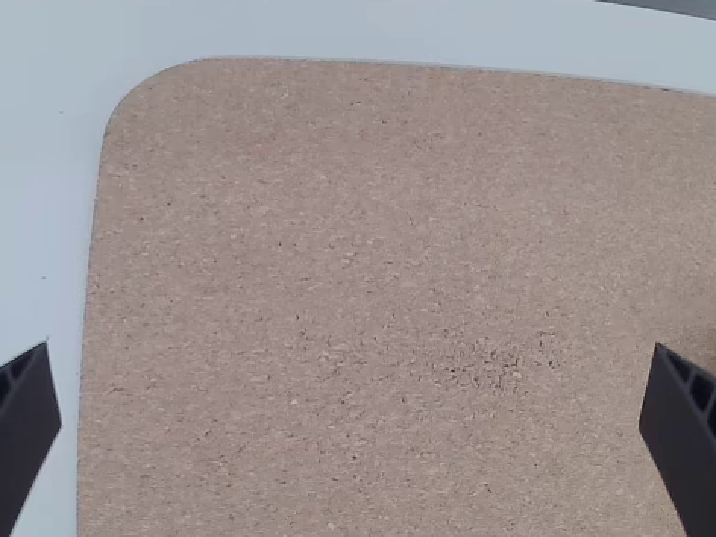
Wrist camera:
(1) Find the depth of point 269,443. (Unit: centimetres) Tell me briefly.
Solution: The depth of point 269,443 is 24cm.
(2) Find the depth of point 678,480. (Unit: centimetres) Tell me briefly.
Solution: The depth of point 678,480 is 11cm.
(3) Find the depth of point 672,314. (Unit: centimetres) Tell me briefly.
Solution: The depth of point 672,314 is 28cm.
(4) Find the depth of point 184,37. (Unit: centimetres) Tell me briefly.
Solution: The depth of point 184,37 is 30cm.
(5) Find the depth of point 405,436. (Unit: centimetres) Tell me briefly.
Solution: The depth of point 405,436 is 25cm.
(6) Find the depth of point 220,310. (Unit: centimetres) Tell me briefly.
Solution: The depth of point 220,310 is 26cm.
